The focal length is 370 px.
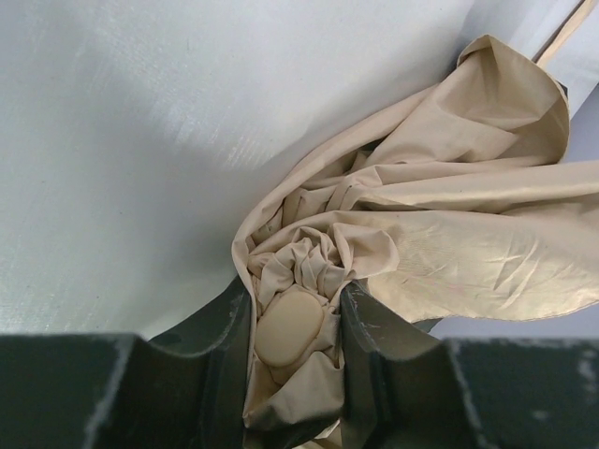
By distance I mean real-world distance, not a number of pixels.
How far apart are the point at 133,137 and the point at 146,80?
1.4 cm

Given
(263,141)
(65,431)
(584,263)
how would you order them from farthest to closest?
(584,263)
(263,141)
(65,431)

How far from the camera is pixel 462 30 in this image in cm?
17.1

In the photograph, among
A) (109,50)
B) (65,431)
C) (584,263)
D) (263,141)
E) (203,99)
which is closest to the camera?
(65,431)

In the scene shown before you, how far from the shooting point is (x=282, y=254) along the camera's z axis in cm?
12.0

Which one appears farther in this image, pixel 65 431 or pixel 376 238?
pixel 376 238

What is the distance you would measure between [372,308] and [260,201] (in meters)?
0.055

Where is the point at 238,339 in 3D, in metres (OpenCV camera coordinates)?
(-0.016, 0.028, 0.089)

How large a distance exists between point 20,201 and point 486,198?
0.144 meters

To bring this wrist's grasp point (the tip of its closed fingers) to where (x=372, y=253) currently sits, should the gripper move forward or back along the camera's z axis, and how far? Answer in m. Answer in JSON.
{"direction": "back", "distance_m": 0.023}

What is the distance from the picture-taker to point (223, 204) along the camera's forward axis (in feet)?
0.398

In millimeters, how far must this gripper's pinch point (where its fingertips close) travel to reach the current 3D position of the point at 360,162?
51

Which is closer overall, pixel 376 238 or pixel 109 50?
pixel 109 50

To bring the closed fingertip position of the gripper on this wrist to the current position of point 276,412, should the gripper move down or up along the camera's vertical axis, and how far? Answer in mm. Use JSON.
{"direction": "down", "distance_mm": 35}

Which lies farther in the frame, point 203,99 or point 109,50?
point 203,99

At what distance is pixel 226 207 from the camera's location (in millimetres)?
123

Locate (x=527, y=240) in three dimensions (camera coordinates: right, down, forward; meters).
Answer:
(0.088, 0.007, 0.141)

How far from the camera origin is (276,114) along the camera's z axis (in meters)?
0.116

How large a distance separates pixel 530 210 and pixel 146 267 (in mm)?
146

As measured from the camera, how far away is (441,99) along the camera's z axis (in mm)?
154

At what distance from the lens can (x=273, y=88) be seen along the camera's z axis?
109mm

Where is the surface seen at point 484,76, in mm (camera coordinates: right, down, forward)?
(82, -66, 162)

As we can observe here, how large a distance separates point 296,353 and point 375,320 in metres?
0.033

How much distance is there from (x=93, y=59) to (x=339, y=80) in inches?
3.16

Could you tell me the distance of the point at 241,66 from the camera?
0.097m

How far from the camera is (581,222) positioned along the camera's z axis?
0.145 m

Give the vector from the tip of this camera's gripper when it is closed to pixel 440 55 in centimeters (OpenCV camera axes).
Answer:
(6.6, -9.6, 1.9)
